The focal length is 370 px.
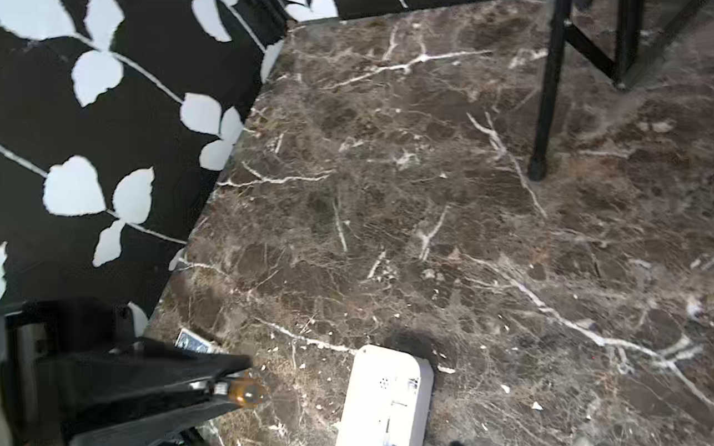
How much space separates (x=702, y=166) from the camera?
1.222 feet

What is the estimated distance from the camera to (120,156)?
2.106ft

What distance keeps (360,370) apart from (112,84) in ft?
1.962

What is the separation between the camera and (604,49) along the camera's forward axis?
18.11 inches

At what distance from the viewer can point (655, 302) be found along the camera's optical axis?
0.346 meters

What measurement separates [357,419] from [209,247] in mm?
433

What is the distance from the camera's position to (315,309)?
508 millimetres

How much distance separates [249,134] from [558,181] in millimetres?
551

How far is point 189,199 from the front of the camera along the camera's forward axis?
0.762 metres

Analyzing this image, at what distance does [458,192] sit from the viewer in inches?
18.71

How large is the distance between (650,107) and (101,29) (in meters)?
0.748

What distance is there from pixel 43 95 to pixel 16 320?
0.557 metres

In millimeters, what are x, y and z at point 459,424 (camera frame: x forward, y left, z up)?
(374, -101, -189)

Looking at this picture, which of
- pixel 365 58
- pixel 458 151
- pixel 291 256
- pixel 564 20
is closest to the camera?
pixel 564 20

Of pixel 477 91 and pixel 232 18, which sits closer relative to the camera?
pixel 477 91

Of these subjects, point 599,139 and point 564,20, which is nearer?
point 564,20

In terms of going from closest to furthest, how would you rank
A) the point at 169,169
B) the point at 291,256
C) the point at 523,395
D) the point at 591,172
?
the point at 523,395, the point at 591,172, the point at 291,256, the point at 169,169

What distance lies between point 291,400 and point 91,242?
1.534 ft

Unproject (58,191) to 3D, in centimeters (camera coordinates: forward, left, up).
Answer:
(57.7, 49.9, 4.9)

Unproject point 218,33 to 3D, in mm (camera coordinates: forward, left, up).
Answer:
(739, 279, 348)

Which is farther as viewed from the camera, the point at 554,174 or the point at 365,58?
the point at 365,58

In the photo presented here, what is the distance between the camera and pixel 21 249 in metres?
0.552

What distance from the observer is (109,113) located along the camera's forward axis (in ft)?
2.021
